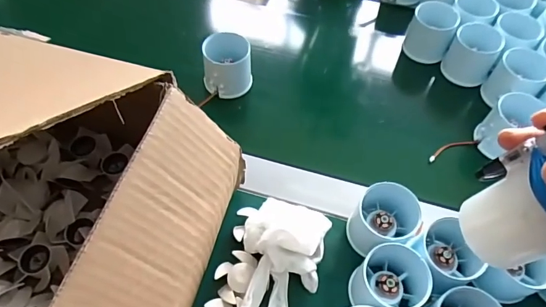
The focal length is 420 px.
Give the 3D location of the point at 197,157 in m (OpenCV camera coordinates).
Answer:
(-0.057, 0.003, 0.316)

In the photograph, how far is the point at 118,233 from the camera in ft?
0.843

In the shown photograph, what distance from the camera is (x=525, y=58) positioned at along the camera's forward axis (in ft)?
1.552

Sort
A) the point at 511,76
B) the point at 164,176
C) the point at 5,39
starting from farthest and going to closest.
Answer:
the point at 511,76 → the point at 5,39 → the point at 164,176

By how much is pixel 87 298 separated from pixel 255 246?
0.437ft

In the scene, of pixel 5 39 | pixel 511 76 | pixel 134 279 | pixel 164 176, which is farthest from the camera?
pixel 511 76

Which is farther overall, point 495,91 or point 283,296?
point 495,91

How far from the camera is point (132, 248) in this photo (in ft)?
0.863

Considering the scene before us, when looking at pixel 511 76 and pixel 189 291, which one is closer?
pixel 189 291

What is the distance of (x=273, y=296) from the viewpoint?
0.340 meters

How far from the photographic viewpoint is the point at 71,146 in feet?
1.273

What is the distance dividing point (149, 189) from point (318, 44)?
0.573 meters

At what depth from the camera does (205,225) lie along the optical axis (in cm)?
31.4

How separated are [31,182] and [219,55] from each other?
226 millimetres

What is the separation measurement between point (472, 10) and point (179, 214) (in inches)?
16.91

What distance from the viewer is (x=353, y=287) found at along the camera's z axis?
354 mm

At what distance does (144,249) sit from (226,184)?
9.3 centimetres

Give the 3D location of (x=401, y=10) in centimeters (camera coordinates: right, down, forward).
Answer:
(18.6, -20.8, 60.4)

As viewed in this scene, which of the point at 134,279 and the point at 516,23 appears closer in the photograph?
the point at 134,279

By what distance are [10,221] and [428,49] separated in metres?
0.485

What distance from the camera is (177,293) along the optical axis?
0.288m

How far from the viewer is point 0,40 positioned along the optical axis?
12.71 inches

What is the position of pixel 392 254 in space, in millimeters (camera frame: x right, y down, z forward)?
(102, 86, 356)
